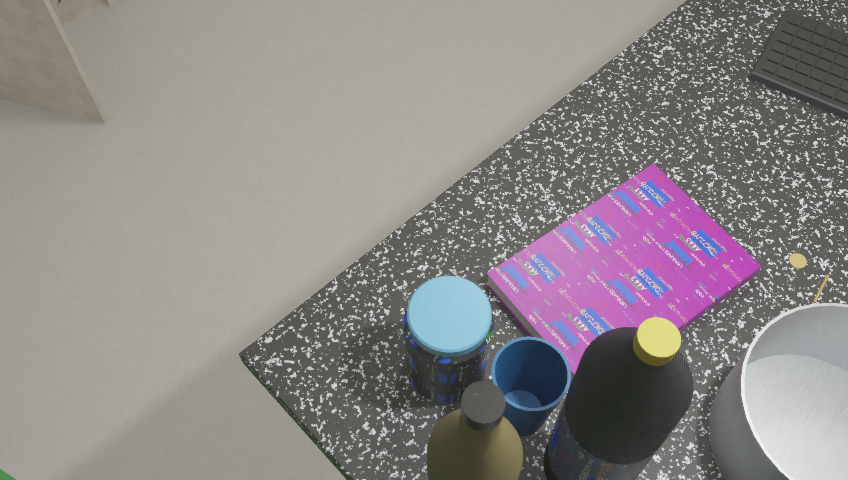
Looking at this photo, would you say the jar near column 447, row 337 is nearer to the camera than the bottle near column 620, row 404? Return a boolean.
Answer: false
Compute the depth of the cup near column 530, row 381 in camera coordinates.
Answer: approx. 89.4 centimeters
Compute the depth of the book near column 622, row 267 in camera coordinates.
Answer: approx. 96.2 centimeters
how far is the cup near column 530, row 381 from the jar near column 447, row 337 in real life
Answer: approx. 13.7 centimeters
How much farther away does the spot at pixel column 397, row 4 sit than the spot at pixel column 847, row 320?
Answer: approx. 146.1 centimeters
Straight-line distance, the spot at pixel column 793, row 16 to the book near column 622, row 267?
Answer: approx. 46.9 centimeters
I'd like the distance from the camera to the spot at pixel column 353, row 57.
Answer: approx. 222.5 centimeters
